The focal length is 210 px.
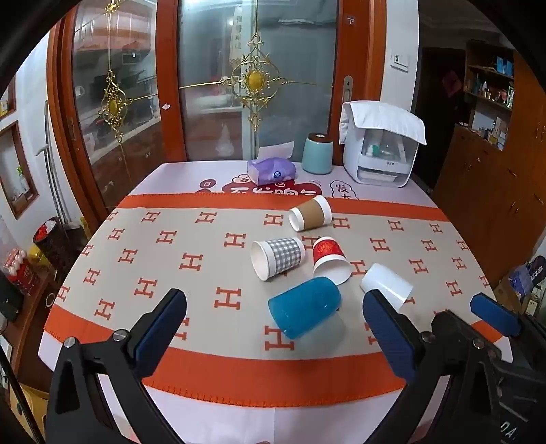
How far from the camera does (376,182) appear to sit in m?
0.690

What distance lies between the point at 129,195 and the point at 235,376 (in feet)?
2.184

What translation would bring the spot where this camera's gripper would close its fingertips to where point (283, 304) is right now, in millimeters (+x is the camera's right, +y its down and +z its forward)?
(17, 70, 159)

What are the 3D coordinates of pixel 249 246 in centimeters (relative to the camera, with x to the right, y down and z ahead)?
(-4.8, 3.1, 44.9)

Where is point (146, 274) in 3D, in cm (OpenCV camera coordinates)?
(-26.0, 8.9, 37.5)

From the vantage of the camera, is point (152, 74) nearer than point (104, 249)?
No

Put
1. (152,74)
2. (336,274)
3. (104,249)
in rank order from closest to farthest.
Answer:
(336,274), (104,249), (152,74)

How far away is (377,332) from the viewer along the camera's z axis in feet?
0.281

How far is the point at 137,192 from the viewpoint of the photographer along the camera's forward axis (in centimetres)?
61.7

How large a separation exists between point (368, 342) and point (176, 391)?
1.020ft

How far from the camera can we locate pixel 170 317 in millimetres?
91

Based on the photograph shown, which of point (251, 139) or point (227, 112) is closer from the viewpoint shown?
point (227, 112)

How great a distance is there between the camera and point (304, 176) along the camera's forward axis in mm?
710

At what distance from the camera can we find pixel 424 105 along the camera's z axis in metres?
2.037

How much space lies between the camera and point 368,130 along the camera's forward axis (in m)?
0.568

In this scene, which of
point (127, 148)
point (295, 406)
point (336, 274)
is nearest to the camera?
point (295, 406)

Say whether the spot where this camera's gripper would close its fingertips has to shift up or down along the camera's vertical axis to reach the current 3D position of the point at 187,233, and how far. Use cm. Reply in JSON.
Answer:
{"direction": "up", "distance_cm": 3.1}

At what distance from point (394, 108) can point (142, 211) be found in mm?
871

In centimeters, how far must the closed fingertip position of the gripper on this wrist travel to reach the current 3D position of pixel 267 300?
23.8

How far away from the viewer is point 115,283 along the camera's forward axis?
0.346 metres

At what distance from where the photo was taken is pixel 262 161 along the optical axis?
631mm

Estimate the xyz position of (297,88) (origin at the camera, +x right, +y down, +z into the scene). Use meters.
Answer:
(0.097, -0.538, 0.651)

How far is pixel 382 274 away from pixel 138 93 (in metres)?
1.088

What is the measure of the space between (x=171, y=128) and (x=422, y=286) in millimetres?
984

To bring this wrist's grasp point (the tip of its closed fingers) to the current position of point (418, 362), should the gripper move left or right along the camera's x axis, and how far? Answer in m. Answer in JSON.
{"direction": "right", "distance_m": 0.055}

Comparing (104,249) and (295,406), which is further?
(104,249)

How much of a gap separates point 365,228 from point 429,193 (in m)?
2.380
